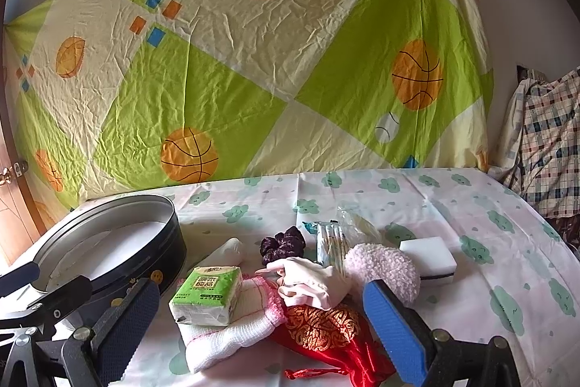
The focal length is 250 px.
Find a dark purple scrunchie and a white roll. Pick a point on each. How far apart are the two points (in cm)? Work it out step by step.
Dark purple scrunchie: at (281, 244), depth ≈ 29.4 cm
White roll: at (227, 250), depth ≈ 29.3 cm
Offset in the image plane ≈ 6.5 cm
Depth offset = 29.4 - 29.3 = 0.1 cm
Distance = √(offset in the image plane² + depth offset²) = √(6.5² + 0.1²) = 6.5 cm
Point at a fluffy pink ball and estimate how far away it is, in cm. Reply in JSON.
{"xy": [386, 268], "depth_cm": 20.4}
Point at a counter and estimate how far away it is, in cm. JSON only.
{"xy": [459, 214], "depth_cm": 30.7}
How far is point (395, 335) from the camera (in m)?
0.075
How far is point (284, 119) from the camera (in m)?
0.494
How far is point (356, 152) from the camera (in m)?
0.513
